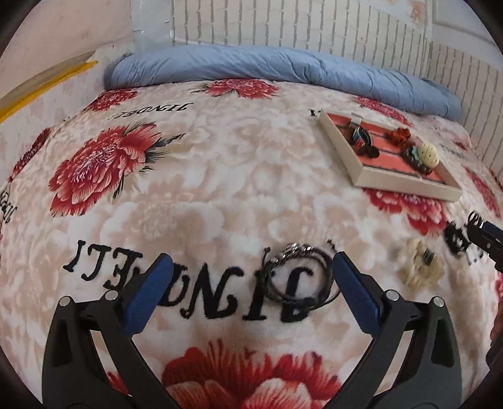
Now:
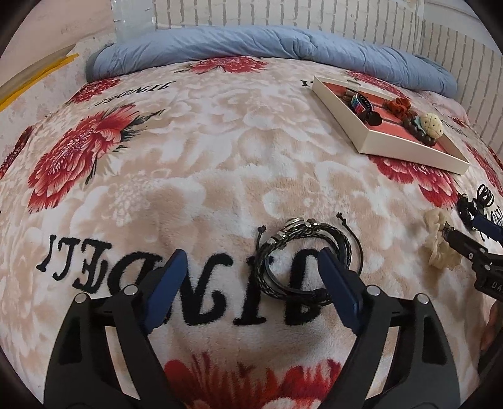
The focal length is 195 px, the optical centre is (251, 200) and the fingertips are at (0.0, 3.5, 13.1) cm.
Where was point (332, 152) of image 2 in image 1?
[330, 186]
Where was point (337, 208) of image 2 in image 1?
[329, 235]
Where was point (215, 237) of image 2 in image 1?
[230, 254]
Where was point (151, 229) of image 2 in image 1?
[177, 244]
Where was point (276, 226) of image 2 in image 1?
[278, 248]
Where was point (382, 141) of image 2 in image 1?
[374, 177]
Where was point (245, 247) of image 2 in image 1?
[253, 262]
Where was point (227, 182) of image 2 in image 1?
[241, 210]
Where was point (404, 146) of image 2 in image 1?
[396, 180]
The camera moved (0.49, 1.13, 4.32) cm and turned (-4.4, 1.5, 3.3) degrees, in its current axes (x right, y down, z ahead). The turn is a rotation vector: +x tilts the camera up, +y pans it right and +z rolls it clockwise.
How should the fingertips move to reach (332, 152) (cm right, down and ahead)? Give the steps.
In image 1: (330, 186)
Lens distortion: too large to triangulate
Depth ≈ 21.4 cm
Right of the camera ≈ 9.7 cm
Down from the camera ≈ -5.7 cm
Offset = (right, down, depth) - fingertips = (9.7, -5.7, 21.4) - (0.0, 3.5, 13.1) = (9.7, -9.2, 8.3) cm
Is that point where the fingertips would close? no
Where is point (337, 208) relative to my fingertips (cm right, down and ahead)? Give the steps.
In image 1: (329, 235)
Lens distortion: small
Without the rotation = (329, 235) rotated by (4.4, -1.5, -3.3) degrees = (324, 215)
Disparity in x = 324 - 337 = -13 px
Pixels from centre = 324 - 251 = 73 px
Depth = (focal length × move right - pixels from centre × move ahead) / disparity = (195 × 0.49 - 73 × 4.32) / (-13) = (95.55 - 315.36) / (-13) = -219.81 / (-13) = 16.9 cm
Right of the camera ≈ 8.0 cm
Down from the camera ≈ 0.7 cm
Offset = (right, down, depth) - fingertips = (8.0, 0.7, 16.9) - (0.0, 3.5, 13.1) = (8.0, -2.8, 3.8) cm
Is that point where the fingertips would close? no
